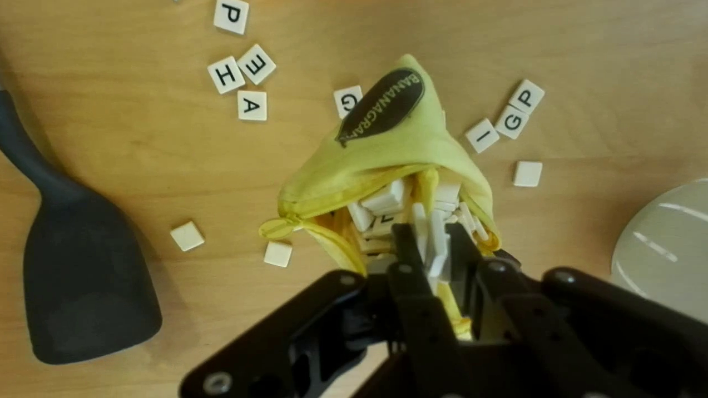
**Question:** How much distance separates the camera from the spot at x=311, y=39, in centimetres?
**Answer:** about 26.5 cm

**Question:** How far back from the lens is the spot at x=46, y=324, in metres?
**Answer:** about 0.284 m

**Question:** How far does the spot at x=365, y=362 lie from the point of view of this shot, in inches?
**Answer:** about 14.0 in

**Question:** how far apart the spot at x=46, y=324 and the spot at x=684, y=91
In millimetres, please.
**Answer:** about 479 mm

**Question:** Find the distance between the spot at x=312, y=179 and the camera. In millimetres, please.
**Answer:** about 161 mm

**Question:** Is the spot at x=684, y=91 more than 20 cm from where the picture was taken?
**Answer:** yes

